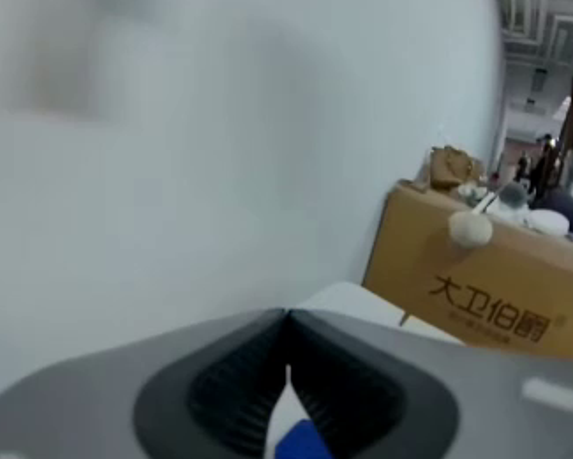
- Ranking pixel (249, 92) and pixel (459, 52) by distance from the camera, which comes out farther?
- pixel (459, 52)
- Could you estimate how far pixel (85, 323) is from the camera in millimeters?
- approximately 309mm
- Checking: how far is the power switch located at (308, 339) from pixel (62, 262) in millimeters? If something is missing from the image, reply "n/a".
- n/a
- From where this photo was taken, how far away is the cardboard box located at (513, 278) in millimeters? If something is missing from the image, reply "n/a".
- approximately 599mm
